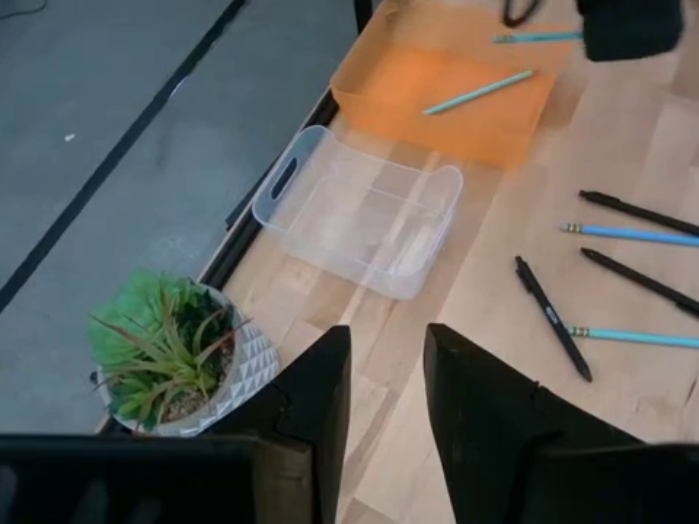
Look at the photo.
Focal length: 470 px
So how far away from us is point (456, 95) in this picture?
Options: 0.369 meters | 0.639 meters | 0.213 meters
0.639 meters
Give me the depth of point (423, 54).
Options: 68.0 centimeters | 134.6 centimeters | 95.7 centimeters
68.0 centimeters
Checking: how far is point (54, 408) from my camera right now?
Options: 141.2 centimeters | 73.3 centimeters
141.2 centimeters
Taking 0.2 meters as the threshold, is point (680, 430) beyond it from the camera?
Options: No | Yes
Yes
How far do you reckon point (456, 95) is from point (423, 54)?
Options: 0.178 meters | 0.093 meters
0.093 meters
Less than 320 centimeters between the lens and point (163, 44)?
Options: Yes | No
Yes
